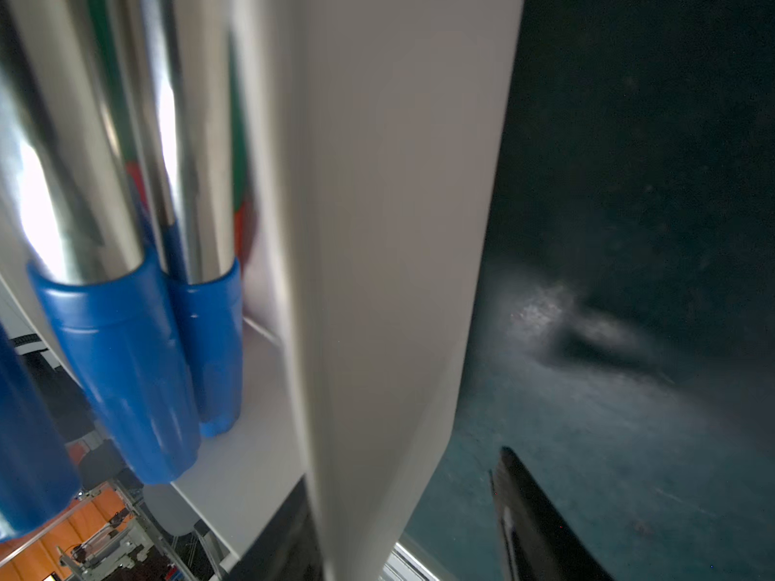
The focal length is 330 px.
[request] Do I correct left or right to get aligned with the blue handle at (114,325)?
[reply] left
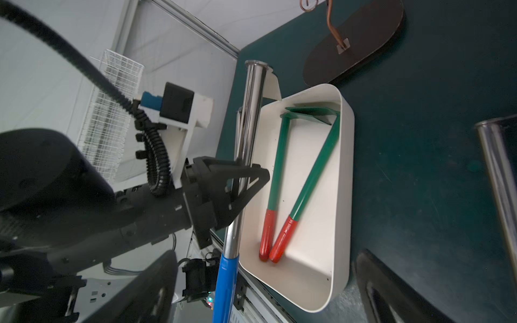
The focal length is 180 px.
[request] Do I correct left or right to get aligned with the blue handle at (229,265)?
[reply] left
